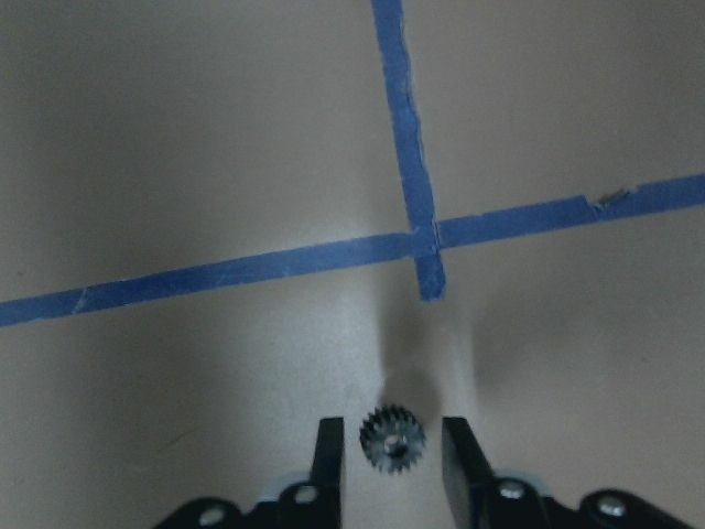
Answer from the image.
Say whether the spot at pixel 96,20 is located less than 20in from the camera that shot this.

Yes

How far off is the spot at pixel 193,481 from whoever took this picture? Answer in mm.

Looks like 211mm.

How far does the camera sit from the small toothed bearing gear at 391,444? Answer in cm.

It's about 19.1cm away.

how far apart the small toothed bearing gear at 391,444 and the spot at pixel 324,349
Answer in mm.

approx 43mm

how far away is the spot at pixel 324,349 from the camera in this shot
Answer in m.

It's 0.195m away.

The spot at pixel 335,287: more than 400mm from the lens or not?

No

